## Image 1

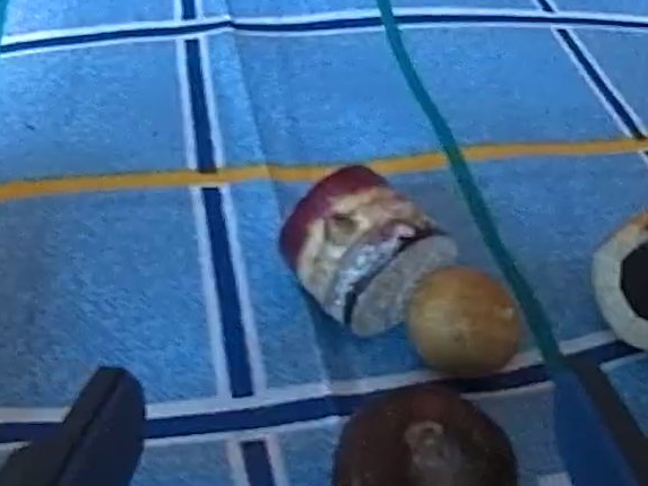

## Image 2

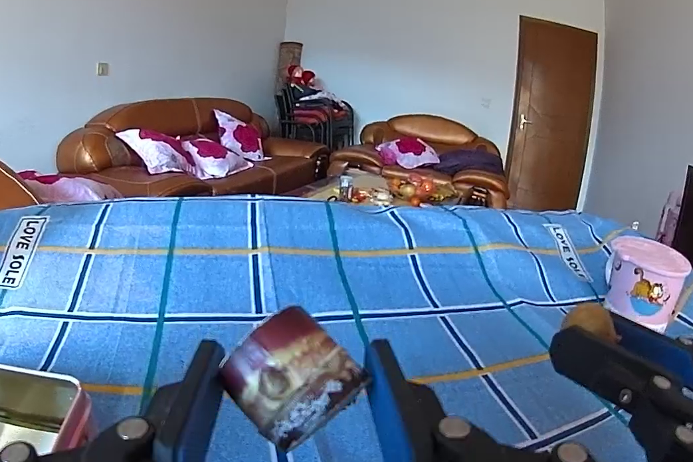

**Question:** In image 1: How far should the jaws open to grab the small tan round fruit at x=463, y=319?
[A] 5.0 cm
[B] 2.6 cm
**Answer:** [B]

